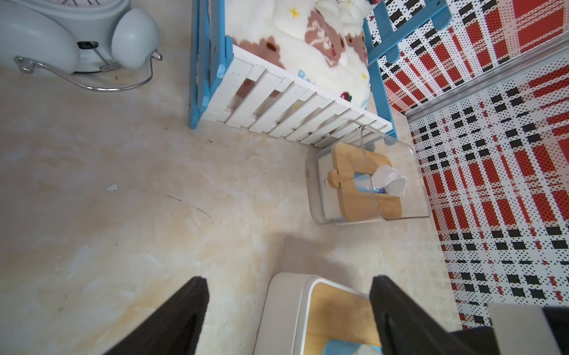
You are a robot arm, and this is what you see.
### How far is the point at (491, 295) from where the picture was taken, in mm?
568 mm.

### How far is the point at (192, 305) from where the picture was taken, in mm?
82 mm.

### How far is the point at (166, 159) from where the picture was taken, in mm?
201 mm.

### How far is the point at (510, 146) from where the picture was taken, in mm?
572 mm.

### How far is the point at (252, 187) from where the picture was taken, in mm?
255 mm.

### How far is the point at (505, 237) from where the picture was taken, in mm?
559 mm.

